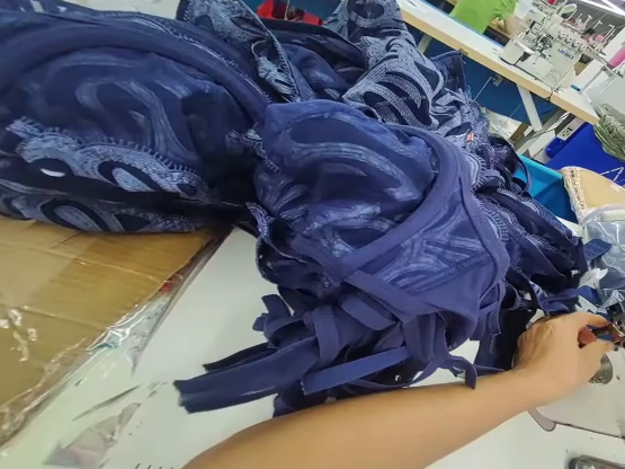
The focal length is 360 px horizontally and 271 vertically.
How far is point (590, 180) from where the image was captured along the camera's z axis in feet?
2.14

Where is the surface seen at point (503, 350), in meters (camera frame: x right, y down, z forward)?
(0.177, 0.146, 0.295)

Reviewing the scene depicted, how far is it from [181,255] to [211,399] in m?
0.15

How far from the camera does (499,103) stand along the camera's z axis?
181.6cm

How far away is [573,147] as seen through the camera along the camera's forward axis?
2116 mm

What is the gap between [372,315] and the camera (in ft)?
0.55

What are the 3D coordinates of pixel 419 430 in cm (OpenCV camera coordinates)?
(5.1, 13.2, 16.1)

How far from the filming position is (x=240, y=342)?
247 mm

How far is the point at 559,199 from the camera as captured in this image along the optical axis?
2.308 ft

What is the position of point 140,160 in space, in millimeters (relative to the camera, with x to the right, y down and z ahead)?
(-76, -44, 208)

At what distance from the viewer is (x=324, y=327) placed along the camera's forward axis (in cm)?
17.6

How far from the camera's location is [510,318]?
322mm

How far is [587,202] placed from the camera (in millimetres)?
576
